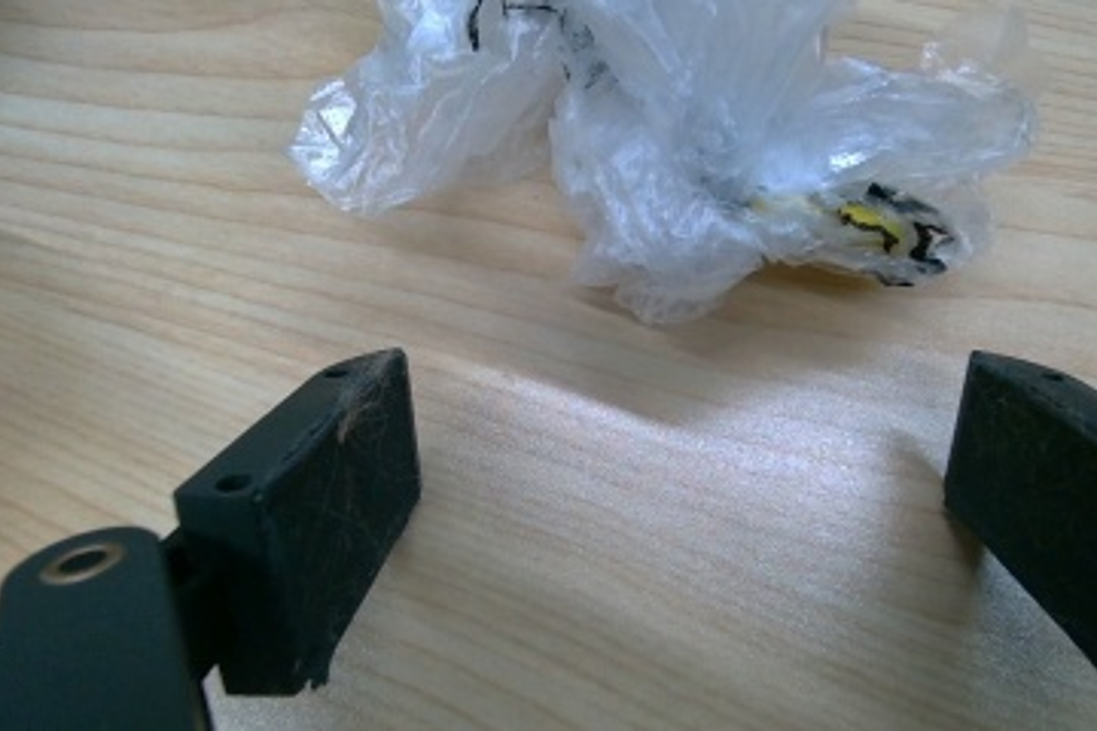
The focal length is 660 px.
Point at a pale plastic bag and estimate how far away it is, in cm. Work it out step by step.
Location: (751, 153)
Edge pixels: (297, 161), (1016, 161)
Apparent size = 1016 - 297 = 719 px
True size ≈ 10.7 cm
Depth = focal length * true size / apparent size = 660 * 10.7 / 719 = 9.8 cm
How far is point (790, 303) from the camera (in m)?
0.115
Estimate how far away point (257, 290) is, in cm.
11.6
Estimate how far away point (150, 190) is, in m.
0.126
